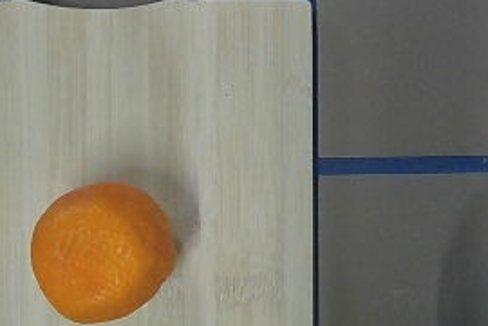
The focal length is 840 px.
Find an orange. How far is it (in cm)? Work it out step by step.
Position in the image: (103, 250)
Edge pixels: (45, 296), (159, 205)
Apparent size = √((159 - 45)² + (296 - 205)²) = 146 px
True size ≈ 7.4 cm
Distance = focal length · true size / apparent size = 840 · 7.4 / 146 = 42.6 cm
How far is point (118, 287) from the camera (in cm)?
41.9
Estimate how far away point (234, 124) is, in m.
0.47
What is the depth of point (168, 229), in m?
0.46
